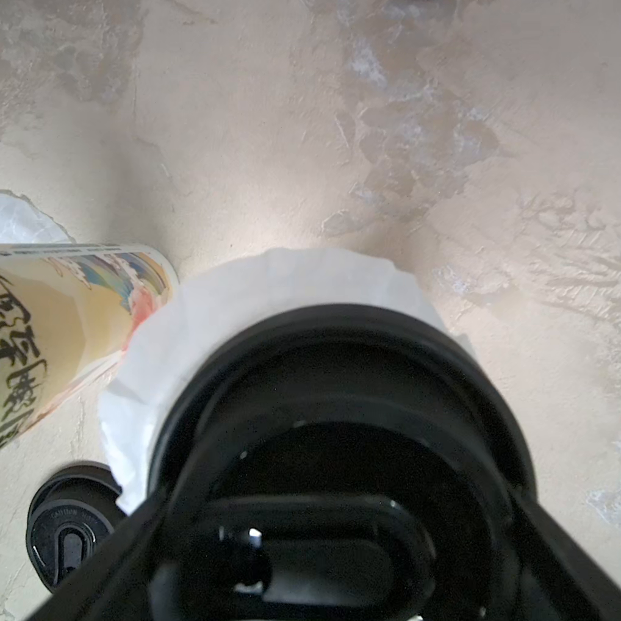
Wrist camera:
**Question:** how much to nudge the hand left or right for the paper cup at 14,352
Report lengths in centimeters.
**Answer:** 10.9 left

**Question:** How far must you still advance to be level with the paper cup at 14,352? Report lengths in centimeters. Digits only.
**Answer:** 5.0

